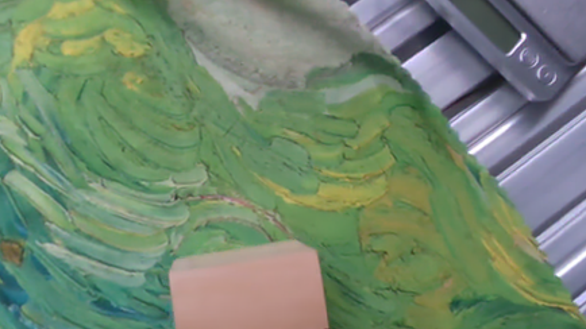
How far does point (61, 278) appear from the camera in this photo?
0.285m

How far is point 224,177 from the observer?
299 mm

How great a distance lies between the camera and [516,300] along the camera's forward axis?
0.321 meters

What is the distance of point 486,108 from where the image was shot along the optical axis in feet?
1.067

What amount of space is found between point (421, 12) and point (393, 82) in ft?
0.144

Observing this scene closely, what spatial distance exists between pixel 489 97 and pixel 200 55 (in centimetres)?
15.2

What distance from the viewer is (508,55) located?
1.023 feet

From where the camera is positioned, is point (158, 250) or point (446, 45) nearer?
point (158, 250)

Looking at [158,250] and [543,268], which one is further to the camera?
[543,268]

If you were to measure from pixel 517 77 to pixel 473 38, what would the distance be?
0.098 feet

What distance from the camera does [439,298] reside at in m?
0.314

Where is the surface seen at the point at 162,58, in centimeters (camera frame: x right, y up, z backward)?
(-6.4, 5.2, -29.6)

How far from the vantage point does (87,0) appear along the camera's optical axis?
0.291 meters

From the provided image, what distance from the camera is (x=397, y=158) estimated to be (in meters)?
0.311

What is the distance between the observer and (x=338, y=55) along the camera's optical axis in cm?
29.9

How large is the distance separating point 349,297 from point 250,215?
65 millimetres

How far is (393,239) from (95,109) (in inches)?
6.34

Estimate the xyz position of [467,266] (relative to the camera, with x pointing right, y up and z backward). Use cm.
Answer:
(8.9, -5.2, -31.7)

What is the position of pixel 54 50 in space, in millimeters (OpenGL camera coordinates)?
(-114, 55, -289)

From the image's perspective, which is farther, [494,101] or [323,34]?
[494,101]

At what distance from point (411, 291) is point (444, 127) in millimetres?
86
